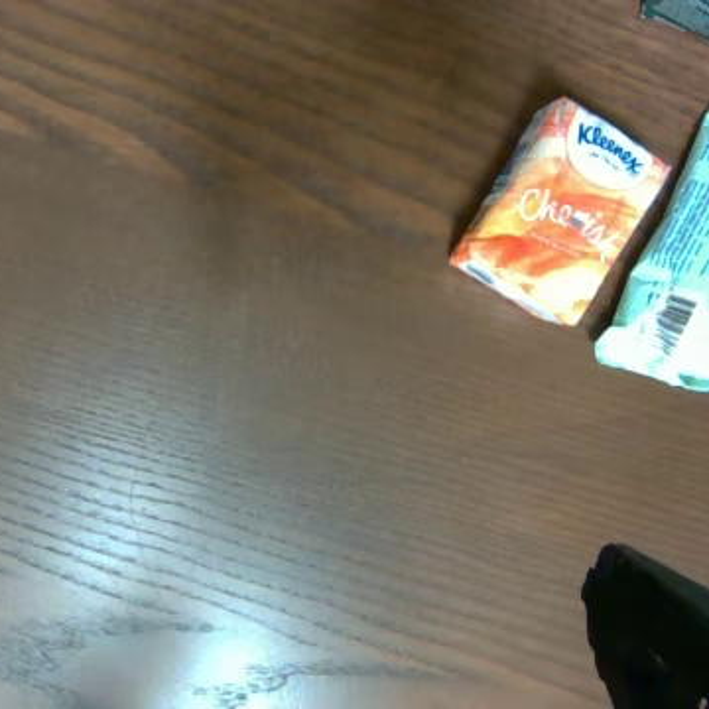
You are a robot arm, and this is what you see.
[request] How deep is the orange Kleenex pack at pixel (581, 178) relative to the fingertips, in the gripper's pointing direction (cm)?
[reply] 17.5 cm.
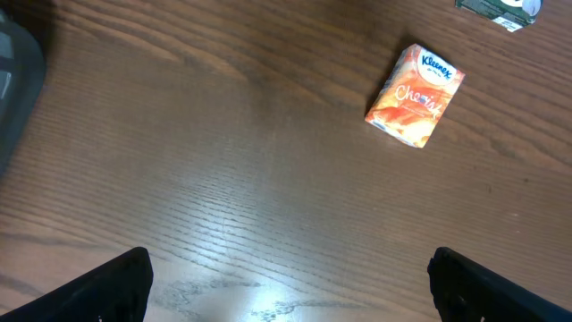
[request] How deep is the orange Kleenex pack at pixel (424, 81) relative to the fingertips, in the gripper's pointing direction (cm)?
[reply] 17.4 cm.
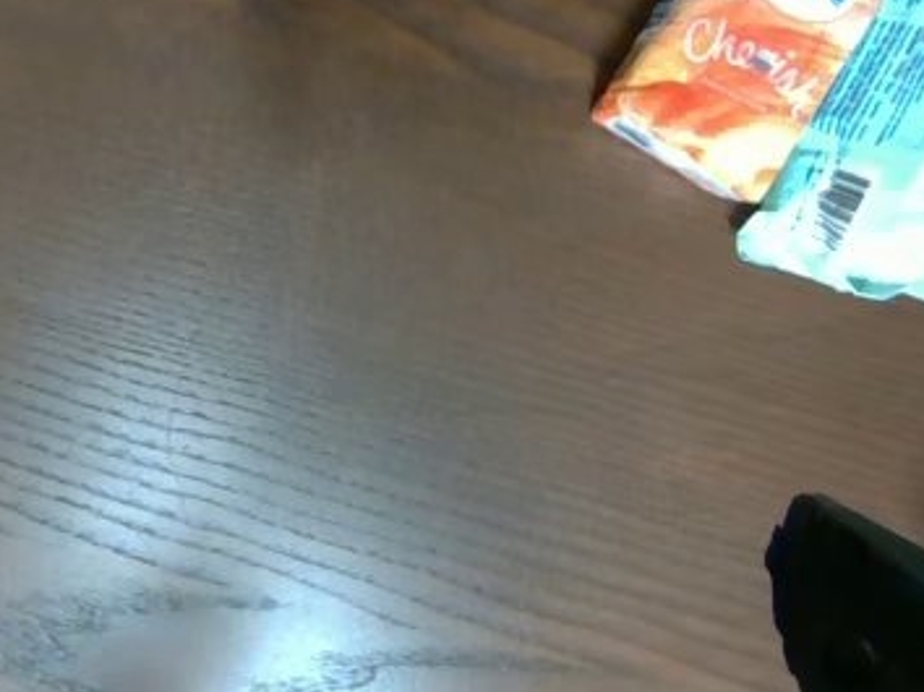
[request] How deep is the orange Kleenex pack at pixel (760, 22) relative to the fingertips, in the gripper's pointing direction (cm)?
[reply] 17.3 cm.
